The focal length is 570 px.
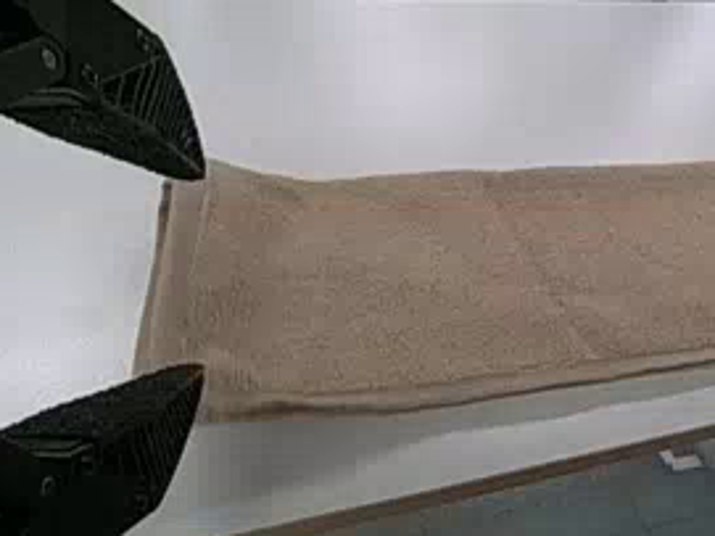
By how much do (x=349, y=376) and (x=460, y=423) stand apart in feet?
0.176

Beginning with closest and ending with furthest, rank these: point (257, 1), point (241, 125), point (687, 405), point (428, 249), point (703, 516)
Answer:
point (687, 405), point (428, 249), point (241, 125), point (257, 1), point (703, 516)

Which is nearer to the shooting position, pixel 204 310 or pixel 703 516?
pixel 204 310

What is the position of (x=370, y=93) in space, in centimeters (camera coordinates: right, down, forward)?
(1.2, -14.5, 47.9)

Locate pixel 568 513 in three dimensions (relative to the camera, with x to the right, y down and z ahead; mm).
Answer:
(369, 429, 962)

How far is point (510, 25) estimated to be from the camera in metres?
0.632

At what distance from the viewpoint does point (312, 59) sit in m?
0.528

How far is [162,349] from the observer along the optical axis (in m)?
0.266

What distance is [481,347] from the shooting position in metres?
0.273

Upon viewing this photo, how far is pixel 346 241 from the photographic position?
33.2cm

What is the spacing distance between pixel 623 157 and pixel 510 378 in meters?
0.248

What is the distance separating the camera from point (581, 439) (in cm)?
23.9

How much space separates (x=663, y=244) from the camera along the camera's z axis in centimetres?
33.0

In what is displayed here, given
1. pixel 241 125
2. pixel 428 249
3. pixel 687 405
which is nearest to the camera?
pixel 687 405

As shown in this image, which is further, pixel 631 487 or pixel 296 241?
pixel 631 487

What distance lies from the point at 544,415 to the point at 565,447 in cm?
1.7

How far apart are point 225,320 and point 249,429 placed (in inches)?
2.38

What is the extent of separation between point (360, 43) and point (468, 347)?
1.276 feet

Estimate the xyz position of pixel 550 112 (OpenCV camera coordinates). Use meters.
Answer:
(0.164, -0.132, 0.472)

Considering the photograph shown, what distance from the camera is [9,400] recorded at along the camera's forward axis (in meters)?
0.248

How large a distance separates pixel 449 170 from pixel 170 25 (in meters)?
0.344

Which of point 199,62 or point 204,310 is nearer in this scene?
point 204,310

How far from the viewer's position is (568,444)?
23.7cm
